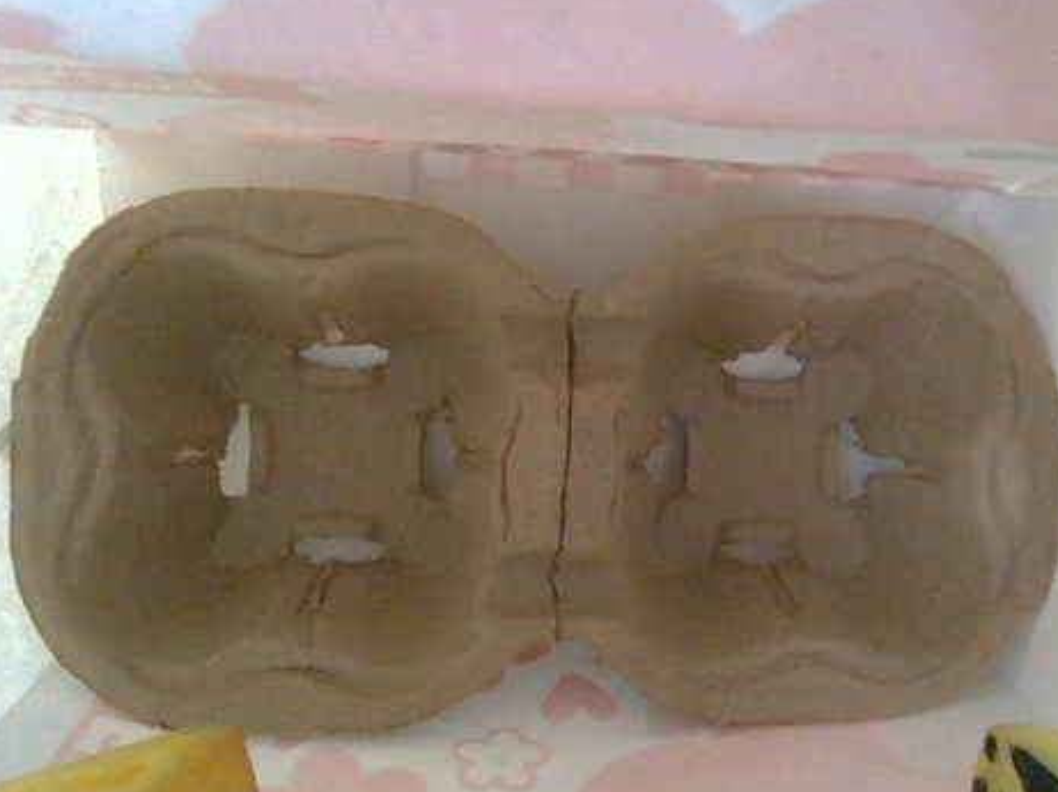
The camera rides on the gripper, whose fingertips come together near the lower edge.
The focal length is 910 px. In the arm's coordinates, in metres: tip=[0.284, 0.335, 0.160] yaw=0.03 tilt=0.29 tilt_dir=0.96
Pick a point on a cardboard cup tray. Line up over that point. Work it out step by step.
Cardboard cup tray: at (545, 467)
Going straight down, the gripper lands at: (528, 502)
Offset right in the image: about 0.004 m
Offset up in the image: about 0.007 m
Image right, in the arm's axes = (cos(yaw), sin(yaw)) = (cos(0.03), sin(0.03)) = (1.000, 0.030)
Image up, in the arm's axes = (-sin(yaw), cos(yaw)) = (-0.030, 1.000)
Move = offset right * image right + offset up * image up = 0.004 * (1.000, 0.030) + 0.007 * (-0.030, 1.000) = (0.004, 0.007) m
New position = tip + move = (0.284, 0.335) + (0.004, 0.007) = (0.288, 0.342) m
Length of the move = sqrt(0.004^2 + 0.007^2) = 0.008 m
Lined up before moving (within 0.02 m)? 0.008 < 0.02, so yes
